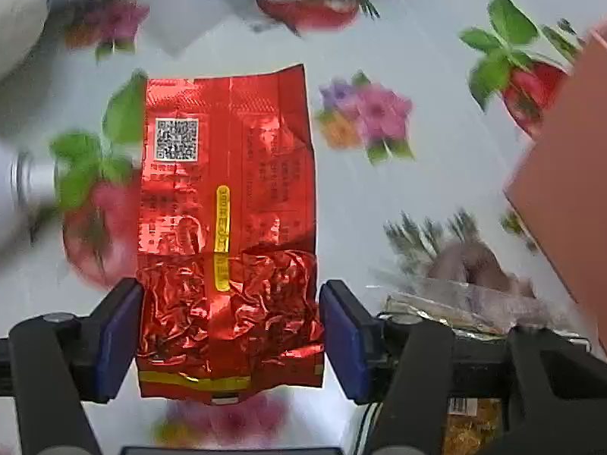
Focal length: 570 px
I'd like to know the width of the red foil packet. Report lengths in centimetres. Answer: 5
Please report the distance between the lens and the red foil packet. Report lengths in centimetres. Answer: 15
